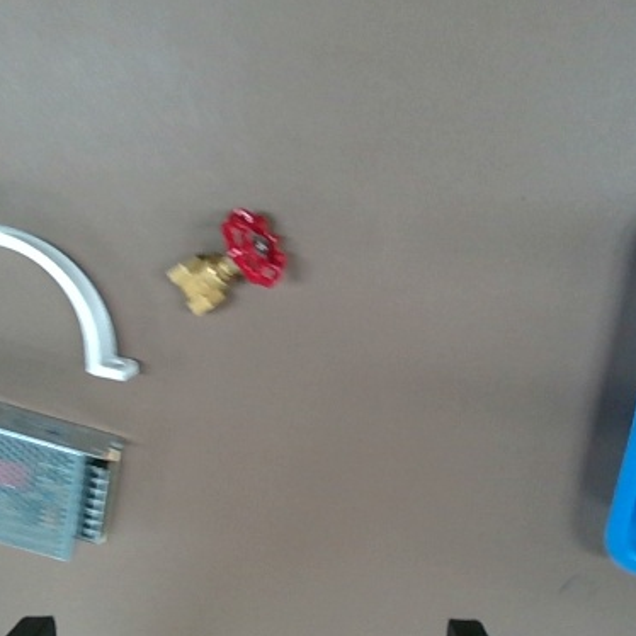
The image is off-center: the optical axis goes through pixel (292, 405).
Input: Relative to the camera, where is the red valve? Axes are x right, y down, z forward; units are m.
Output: -0.023, -0.094, 0.404
